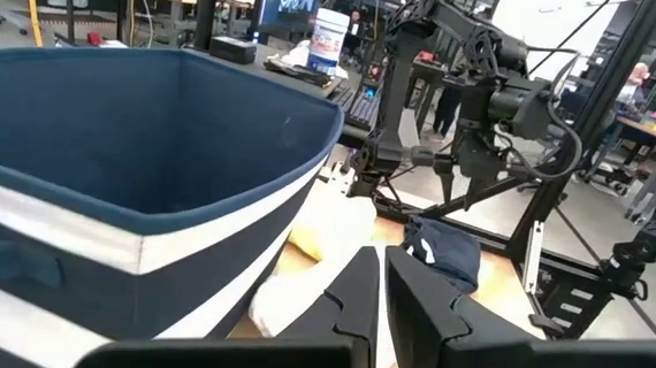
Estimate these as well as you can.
(1) Give the depth of pixel <493, 174> relative to the camera. In centimeters, please.
Solution: 55.8 centimeters
(2) Camera distance of the blue basket at pixel <146, 133>? In centimeters, please.
Solution: 54.2 centimeters
(3) How far does the camera sit from pixel <455, 162>? In centimeters, please.
Solution: 58.9 centimeters
(4) Which is further off, pixel <193, 200> or pixel <398, 152>?
Solution: pixel <398, 152>
(5) Where along the depth axis is pixel <234, 129>, counting from the camera? In centimeters, please.
Solution: 56.0 centimeters
(6) What's the spatial distance between pixel <234, 129> and the blue basket at pixel <146, 133>? In centimeters, please.
Solution: 12.1 centimeters
(7) How far is pixel <641, 345> from me, looking through this camera? In centimeters, please.
Solution: 3.3 centimeters
(8) Could you estimate how far pixel <428, 208> is from the camera? In centimeters, please.
Solution: 82.8 centimeters
